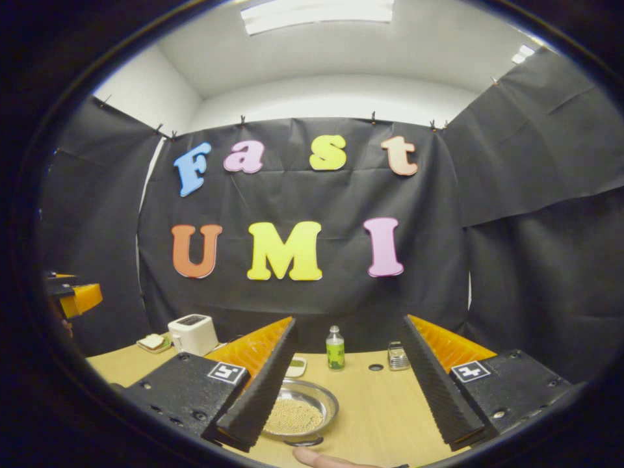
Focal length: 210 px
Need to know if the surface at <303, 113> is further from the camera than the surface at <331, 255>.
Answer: yes
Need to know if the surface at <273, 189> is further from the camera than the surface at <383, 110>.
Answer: no
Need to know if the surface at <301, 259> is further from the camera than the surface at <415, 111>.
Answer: no
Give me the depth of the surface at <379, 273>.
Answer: roughly 90.1 cm
